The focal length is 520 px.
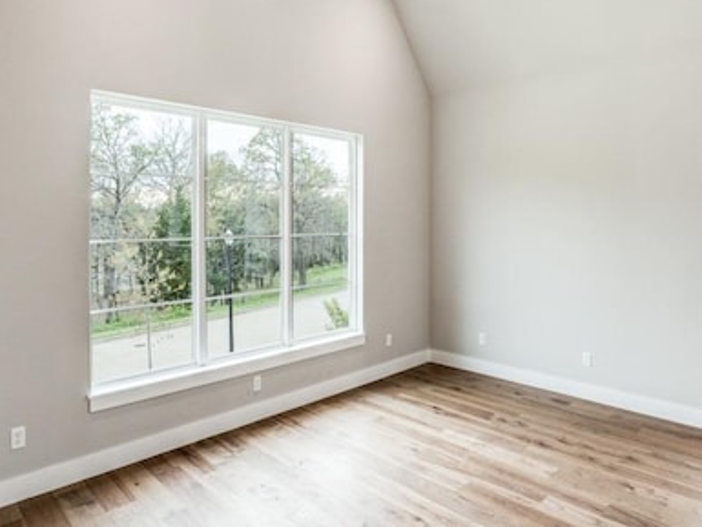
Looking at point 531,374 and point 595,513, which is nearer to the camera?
point 595,513

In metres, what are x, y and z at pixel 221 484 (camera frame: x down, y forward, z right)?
(1.27, 3.14, -0.74)

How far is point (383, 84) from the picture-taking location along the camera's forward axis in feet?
16.0

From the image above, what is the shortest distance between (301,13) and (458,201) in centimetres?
233

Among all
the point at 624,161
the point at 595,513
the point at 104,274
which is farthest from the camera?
the point at 624,161

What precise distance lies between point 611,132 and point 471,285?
193cm

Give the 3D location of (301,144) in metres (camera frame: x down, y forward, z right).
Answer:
(-1.02, 4.38, -0.41)

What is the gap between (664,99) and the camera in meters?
3.82

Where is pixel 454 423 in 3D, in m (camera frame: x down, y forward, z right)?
(1.20, 3.96, 0.80)

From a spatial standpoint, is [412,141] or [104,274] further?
[412,141]

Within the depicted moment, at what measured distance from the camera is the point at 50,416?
3.08 meters

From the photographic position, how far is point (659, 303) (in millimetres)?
3967

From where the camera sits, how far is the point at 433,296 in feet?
18.2

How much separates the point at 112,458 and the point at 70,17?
263 centimetres

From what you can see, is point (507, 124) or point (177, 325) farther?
point (507, 124)

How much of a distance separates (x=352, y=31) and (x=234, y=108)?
150cm

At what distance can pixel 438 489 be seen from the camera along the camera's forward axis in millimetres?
3042

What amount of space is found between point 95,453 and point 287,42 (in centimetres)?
315

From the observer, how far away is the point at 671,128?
3.79 metres

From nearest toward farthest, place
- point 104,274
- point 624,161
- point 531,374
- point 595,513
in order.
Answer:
point 595,513 < point 104,274 < point 624,161 < point 531,374

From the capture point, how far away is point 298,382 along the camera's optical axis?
4368 millimetres

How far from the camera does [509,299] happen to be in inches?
193

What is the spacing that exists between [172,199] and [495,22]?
10.1ft
